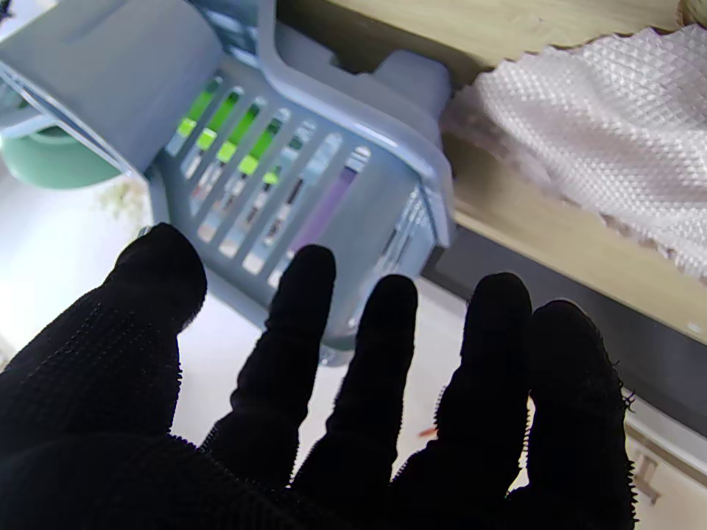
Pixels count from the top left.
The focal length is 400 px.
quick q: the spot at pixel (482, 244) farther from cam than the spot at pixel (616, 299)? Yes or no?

Yes.

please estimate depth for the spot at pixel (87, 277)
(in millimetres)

870

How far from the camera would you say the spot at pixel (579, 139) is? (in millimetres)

233

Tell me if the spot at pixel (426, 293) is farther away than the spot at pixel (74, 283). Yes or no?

No.

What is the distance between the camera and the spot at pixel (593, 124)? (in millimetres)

230

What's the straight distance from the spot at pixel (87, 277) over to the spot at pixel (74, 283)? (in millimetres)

35

